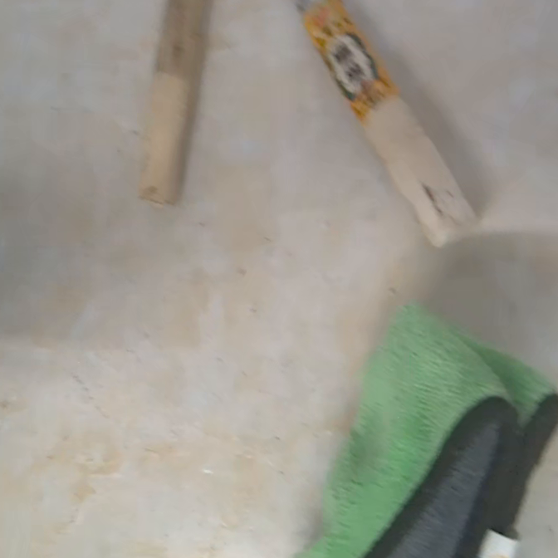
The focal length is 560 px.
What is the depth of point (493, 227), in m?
0.257
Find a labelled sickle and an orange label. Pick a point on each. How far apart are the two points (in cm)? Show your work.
Labelled sickle: at (398, 139), depth ≈ 25.3 cm
Orange label: at (359, 73), depth ≈ 25.9 cm
Gap in the image plane ≈ 3.4 cm
Depth gap = 25.9 - 25.3 = 0.6 cm
Distance = √(gap in the image plane² + depth gap²) = √(3.4² + 0.6²) = 3.5 cm
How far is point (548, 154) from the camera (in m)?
0.251
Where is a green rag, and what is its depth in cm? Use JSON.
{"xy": [459, 416], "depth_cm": 18.7}
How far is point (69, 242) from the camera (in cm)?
33.6
